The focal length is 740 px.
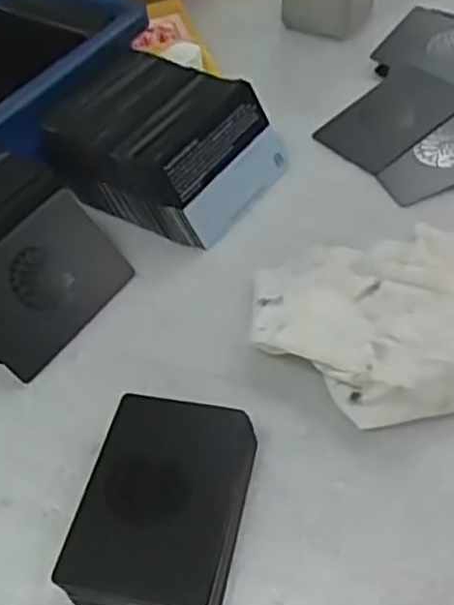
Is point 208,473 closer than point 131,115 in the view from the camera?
Yes

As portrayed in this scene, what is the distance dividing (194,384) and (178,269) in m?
0.077

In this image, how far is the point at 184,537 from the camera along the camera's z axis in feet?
0.875

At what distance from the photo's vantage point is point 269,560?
27.7 cm

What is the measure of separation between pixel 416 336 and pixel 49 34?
0.955 ft

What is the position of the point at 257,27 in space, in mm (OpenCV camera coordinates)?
(22, -199, 555)

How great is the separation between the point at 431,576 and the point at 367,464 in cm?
5.3

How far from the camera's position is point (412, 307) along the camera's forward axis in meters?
0.337

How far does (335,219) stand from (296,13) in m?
0.199

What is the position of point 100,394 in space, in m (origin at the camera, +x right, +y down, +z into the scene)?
(-0.059, 0.043, 0.339)

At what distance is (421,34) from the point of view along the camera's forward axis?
1.623 feet

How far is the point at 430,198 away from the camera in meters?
0.412

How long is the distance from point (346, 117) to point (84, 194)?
0.545 ft

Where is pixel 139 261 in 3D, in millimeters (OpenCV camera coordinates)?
(-47, -21, 397)

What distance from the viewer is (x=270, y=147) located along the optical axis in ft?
1.410

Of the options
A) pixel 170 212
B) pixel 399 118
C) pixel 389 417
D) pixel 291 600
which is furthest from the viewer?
pixel 399 118

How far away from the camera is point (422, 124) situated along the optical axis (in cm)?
44.4

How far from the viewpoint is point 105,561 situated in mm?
260

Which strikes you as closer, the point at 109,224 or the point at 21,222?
the point at 21,222

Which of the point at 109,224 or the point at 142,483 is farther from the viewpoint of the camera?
the point at 109,224

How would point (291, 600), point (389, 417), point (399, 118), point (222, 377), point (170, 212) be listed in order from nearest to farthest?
point (291, 600) < point (389, 417) < point (222, 377) < point (170, 212) < point (399, 118)

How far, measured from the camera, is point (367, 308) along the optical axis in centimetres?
33.8
